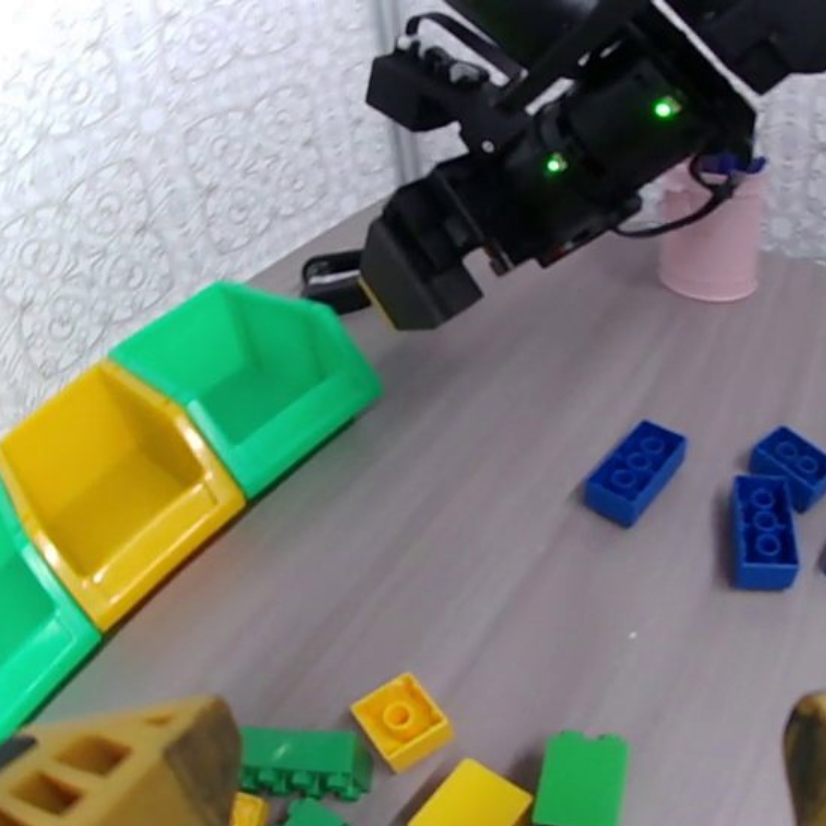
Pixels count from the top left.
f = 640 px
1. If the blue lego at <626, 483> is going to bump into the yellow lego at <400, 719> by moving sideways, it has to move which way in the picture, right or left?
left
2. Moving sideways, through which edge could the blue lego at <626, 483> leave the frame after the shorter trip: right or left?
right
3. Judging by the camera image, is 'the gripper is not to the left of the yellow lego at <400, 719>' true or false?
true
